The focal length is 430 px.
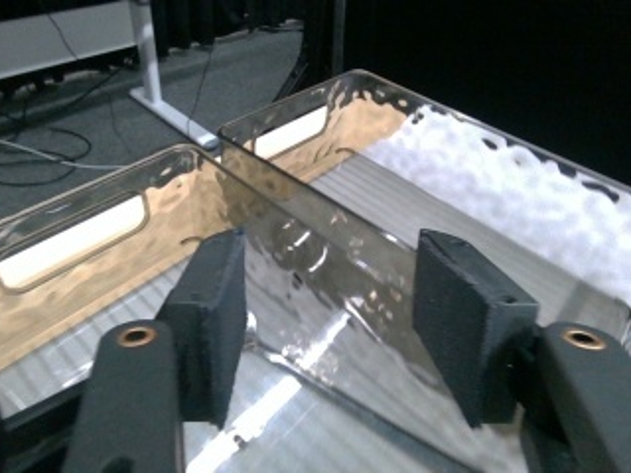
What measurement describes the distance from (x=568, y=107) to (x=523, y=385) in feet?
2.948

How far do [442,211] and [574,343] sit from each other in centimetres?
29.4

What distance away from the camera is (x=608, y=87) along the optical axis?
2.500 feet

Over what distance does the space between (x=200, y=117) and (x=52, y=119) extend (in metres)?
0.531

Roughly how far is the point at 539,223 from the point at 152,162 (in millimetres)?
268

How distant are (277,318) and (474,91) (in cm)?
86.4

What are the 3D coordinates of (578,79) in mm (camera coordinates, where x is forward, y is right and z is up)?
(789, 472, 282)

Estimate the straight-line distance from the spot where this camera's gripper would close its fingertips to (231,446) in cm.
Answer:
13.5

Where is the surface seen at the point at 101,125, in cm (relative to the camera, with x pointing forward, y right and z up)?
(151.7, -78.1, 40.6)

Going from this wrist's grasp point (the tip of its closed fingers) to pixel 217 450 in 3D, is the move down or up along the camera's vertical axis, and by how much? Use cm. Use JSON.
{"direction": "down", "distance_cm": 9.4}

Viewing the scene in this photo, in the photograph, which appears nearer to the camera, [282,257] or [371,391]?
[371,391]

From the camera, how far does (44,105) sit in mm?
1559

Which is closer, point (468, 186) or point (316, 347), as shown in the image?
point (316, 347)

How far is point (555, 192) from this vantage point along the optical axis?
300 mm

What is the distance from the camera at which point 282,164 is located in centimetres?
33.5

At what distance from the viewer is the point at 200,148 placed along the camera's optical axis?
24.6cm

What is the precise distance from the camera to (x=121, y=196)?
0.231 m

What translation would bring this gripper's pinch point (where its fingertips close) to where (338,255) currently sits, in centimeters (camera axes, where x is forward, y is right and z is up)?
(11.4, 0.8, -0.2)

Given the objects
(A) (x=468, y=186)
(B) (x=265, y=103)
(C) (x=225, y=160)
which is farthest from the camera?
(B) (x=265, y=103)

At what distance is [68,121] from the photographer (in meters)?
1.508

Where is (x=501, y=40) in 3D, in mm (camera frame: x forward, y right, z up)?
(872, 372, 393)

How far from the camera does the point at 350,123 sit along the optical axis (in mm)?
377

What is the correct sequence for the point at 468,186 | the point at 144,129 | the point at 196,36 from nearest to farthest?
the point at 468,186 < the point at 144,129 < the point at 196,36

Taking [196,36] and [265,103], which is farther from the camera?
[196,36]

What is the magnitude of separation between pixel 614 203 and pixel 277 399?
242 mm

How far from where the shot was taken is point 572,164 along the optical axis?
286mm

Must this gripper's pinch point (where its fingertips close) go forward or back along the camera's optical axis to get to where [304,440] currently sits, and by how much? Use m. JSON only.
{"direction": "forward", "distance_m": 0.095}
